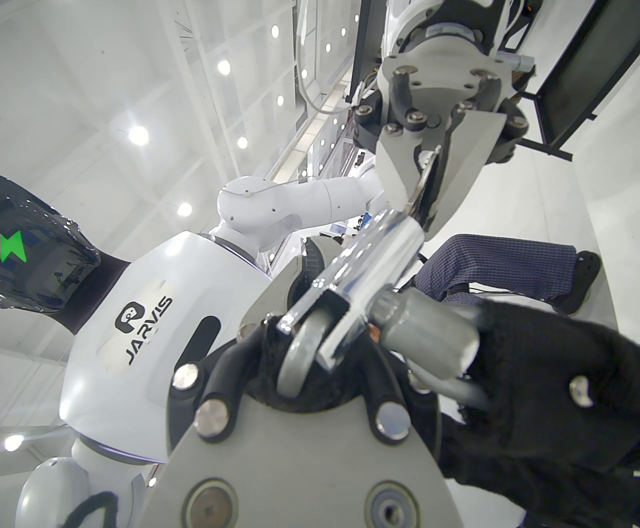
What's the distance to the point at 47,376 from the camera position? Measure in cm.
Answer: About 347.1 centimetres
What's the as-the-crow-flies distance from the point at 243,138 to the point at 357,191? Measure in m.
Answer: About 5.596 metres
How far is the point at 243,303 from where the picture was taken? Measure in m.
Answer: About 0.295 metres
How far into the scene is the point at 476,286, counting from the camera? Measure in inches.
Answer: About 39.7 inches
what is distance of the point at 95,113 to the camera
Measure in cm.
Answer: About 286.0 centimetres
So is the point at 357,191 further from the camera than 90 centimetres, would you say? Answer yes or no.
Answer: No
